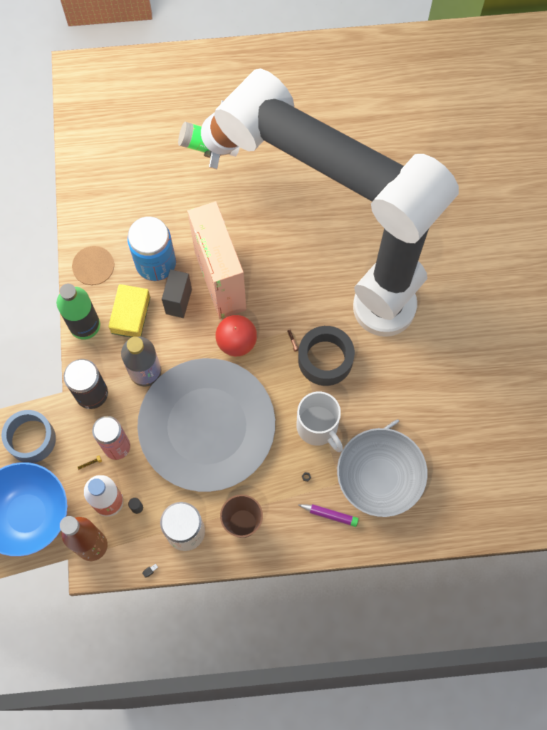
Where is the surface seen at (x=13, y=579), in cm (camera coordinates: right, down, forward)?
(-66.7, 54.9, 268.0)

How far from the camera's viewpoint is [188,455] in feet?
6.636

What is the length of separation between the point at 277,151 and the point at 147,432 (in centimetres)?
67.2

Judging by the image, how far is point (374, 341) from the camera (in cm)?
209.9

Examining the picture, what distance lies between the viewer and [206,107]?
2.268 m

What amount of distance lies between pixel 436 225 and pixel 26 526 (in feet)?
3.354

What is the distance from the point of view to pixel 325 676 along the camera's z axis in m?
1.411

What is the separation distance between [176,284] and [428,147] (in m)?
0.634

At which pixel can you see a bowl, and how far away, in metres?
(29, 508), 1.992 metres

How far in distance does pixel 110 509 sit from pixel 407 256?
714 millimetres

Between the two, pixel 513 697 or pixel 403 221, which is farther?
pixel 513 697

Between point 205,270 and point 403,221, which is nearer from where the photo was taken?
point 403,221

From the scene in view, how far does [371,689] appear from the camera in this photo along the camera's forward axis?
8.511 feet

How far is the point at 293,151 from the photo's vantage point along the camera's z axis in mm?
1756

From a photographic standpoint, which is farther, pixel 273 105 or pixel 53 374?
pixel 53 374

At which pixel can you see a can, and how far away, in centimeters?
(111,438), 190.0 centimeters

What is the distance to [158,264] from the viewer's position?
6.761 feet

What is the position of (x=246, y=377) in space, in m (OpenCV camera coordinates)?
(-0.054, 0.025, 2.057)

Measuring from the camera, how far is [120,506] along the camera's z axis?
198.1cm
